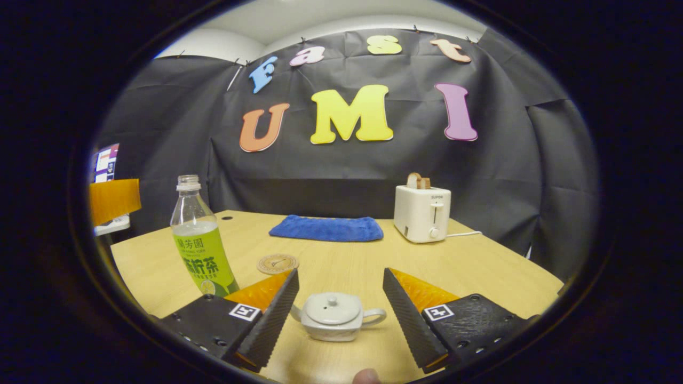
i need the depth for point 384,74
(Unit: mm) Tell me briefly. 605 millimeters.
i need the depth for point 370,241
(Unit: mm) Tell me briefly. 468 millimeters.
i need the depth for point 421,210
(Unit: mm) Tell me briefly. 418 millimeters.
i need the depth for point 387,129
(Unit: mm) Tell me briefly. 632 millimeters.
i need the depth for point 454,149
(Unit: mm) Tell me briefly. 551 millimeters.
